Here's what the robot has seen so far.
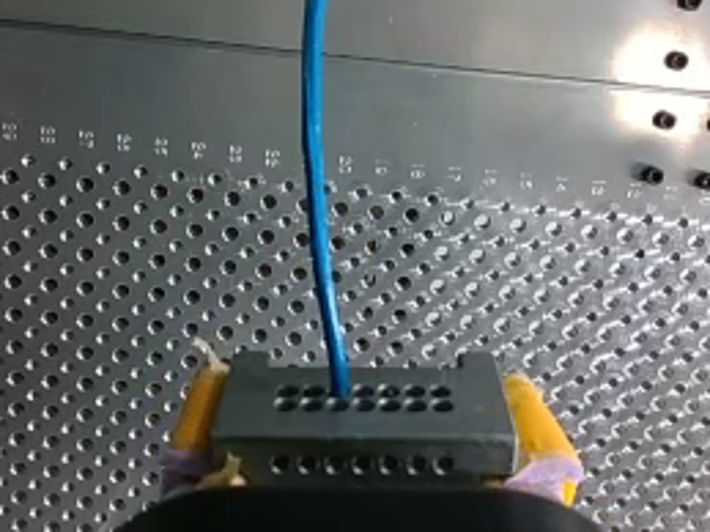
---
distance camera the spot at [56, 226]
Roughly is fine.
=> 46 cm
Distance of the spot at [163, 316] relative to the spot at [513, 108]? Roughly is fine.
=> 23 cm
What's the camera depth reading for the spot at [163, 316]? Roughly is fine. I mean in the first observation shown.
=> 48 cm
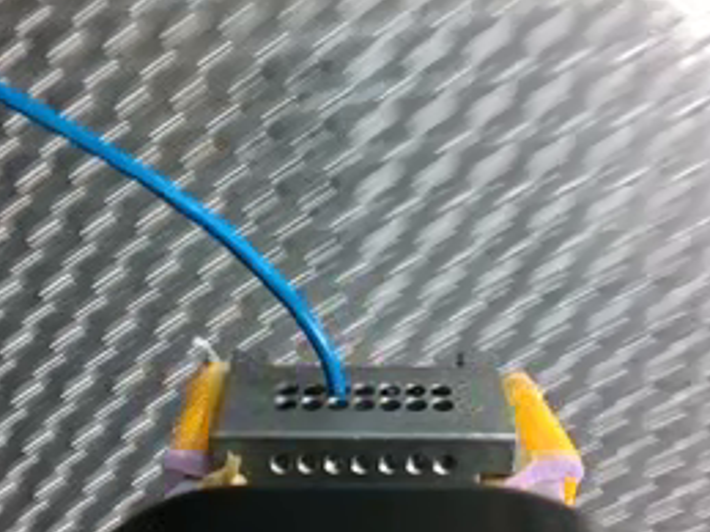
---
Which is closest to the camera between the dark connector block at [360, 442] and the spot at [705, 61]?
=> the dark connector block at [360, 442]
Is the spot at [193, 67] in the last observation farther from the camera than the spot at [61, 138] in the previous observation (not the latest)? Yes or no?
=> no
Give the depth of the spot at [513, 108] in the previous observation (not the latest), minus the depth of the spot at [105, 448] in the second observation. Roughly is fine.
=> 12 cm
